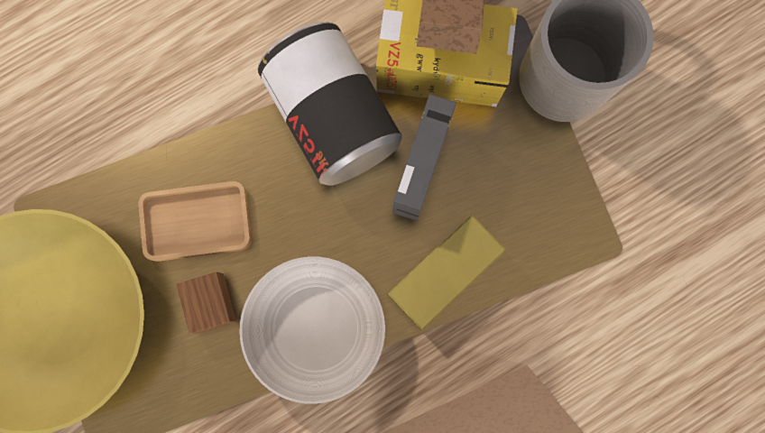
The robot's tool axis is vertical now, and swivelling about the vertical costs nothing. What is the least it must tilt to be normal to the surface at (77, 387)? approximately 38°
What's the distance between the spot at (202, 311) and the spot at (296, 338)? approximately 3.0in
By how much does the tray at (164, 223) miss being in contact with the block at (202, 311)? approximately 0.7in
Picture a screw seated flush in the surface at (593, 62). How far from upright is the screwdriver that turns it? approximately 0°
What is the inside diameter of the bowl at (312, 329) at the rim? approximately 4.2in
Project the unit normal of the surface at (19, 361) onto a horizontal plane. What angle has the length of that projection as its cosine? approximately 85°
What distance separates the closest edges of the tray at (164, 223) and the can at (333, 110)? approximately 2.3in
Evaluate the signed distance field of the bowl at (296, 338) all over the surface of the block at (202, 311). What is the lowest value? approximately 0.4in
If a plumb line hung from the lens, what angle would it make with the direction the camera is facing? approximately 8°
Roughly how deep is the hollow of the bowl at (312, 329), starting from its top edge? approximately 1.2in
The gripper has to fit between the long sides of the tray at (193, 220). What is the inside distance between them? approximately 1.9in
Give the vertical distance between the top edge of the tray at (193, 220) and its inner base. approximately 0.3in
